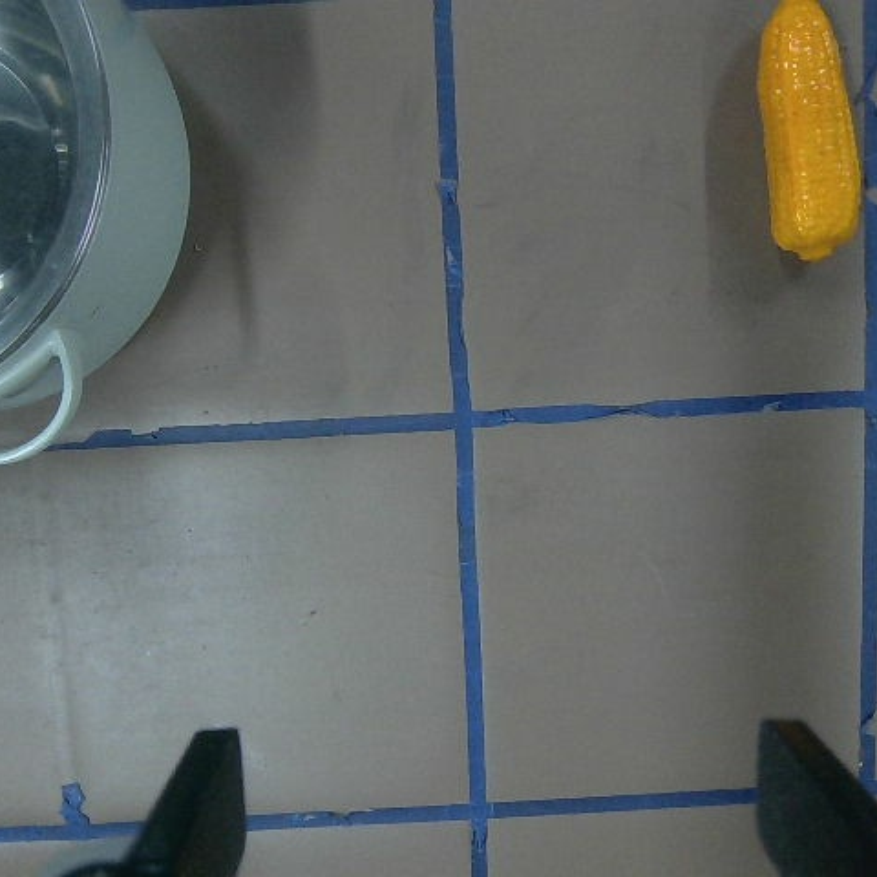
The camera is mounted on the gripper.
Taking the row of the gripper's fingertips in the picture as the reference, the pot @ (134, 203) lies above it.
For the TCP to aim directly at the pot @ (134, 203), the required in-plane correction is 14.1 centimeters left and 14.0 centimeters up.
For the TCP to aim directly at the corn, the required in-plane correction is 17.9 centimeters right and 19.1 centimeters up.
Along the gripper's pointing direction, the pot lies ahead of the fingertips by 21.8 centimeters.
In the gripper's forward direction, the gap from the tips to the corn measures 28.8 centimeters.
